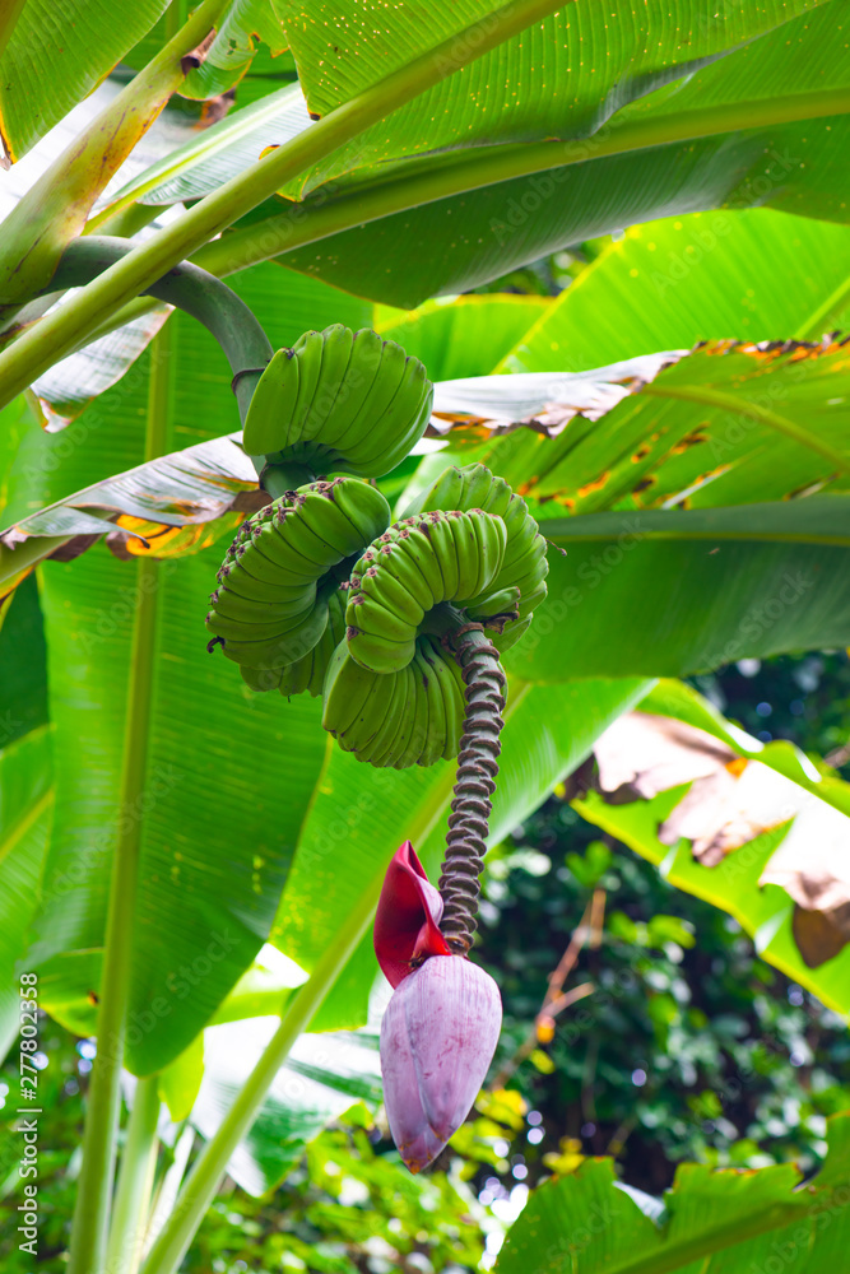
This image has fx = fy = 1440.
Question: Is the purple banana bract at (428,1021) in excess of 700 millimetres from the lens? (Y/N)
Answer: Y

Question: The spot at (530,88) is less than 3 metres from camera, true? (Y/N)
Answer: Y

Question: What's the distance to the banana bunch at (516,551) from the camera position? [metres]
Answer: ~1.463 metres

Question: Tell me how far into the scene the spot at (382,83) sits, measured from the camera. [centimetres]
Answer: ~187.7 centimetres

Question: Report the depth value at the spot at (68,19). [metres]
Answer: ~2.004 metres

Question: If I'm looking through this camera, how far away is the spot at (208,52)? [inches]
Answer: ~85.9 inches

